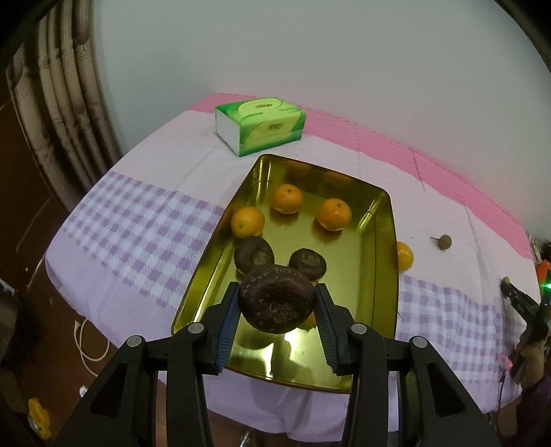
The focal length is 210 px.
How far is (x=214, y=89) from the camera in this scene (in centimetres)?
49.9

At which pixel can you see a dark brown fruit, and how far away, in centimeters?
(277, 299), 10.4 centimeters

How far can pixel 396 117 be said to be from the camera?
1.334 ft

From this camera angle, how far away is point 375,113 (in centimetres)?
42.3

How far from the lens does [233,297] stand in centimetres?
10.0

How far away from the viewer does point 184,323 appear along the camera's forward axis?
15.0 cm

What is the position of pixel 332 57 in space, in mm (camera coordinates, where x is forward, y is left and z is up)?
(350, -128, 403)

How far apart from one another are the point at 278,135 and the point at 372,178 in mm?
179

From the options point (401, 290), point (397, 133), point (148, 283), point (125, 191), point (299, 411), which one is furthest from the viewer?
point (397, 133)

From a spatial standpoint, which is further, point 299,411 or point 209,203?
point 209,203

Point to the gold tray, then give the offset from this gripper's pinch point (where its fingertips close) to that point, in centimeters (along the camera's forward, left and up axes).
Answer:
[393,261], offset (6.0, -11.9, 0.6)

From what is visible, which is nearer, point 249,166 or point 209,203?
point 209,203

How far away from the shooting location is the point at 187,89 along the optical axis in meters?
0.51

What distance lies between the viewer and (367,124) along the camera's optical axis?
45.3cm

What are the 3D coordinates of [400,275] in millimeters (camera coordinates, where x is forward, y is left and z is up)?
(231, -157, -54)

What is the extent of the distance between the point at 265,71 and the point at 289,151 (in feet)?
0.94

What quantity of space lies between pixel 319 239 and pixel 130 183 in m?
0.29

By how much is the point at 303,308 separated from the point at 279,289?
17 millimetres

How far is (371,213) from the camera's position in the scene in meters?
0.28
